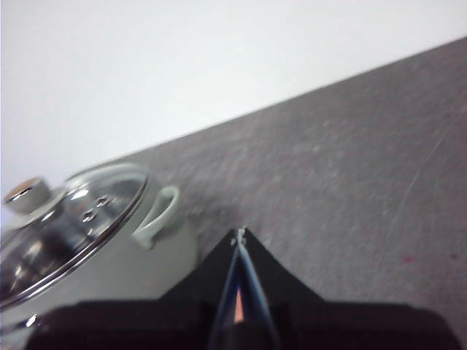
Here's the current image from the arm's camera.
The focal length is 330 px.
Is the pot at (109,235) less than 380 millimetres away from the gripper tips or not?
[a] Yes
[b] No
[a] Yes
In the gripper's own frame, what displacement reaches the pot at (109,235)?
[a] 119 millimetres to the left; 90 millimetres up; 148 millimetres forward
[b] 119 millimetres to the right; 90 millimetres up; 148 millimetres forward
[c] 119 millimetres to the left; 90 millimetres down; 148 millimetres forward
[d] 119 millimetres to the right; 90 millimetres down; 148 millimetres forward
[c] 119 millimetres to the left; 90 millimetres down; 148 millimetres forward
